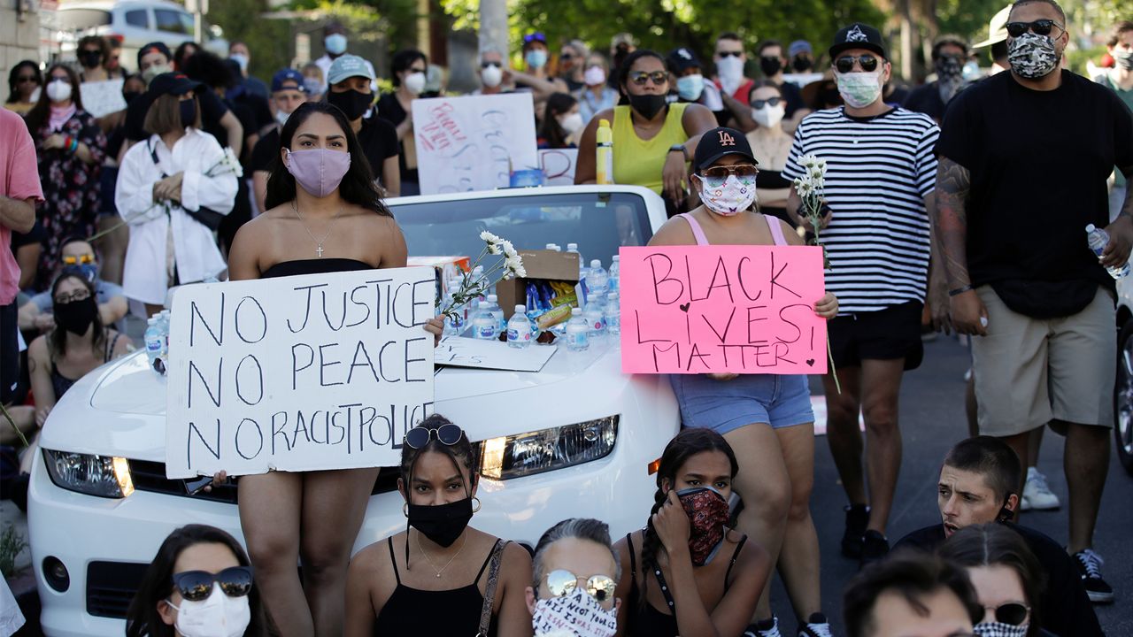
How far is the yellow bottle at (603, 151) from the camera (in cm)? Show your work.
Edges: (603, 118), (605, 184)
True span ≈ 34.2 cm
Span in pixels = √((605 − 603)² + (184 − 118)²) = 66 px
Focal length ≈ 1330 px
Distance from the camera = focal length × true span ÷ span in pixels = 1330 × 34.2 ÷ 66 = 689.2 cm
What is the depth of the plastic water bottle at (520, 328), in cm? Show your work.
Edges: (516, 305), (521, 347)
True span ≈ 16.5 cm
Span in pixels = √((521 − 516)² + (347 − 305)²) = 42 px
Distance from the camera = focal length × true span ÷ span in pixels = 1330 × 16.5 ÷ 42 = 522.5 cm
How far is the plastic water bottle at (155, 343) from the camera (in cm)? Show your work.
Edges: (161, 312), (158, 373)
True span ≈ 24.3 cm
Span in pixels = √((161 − 158)² + (373 − 312)²) = 61 px
Distance from the camera = focal length × true span ÷ span in pixels = 1330 × 24.3 ÷ 61 = 529.8 cm
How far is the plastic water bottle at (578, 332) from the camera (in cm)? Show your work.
Edges: (577, 307), (577, 351)
True span ≈ 16.7 cm
Span in pixels = 351 − 307 = 44 px
Distance from the camera = focal length × true span ÷ span in pixels = 1330 × 16.7 ÷ 44 = 504.8 cm
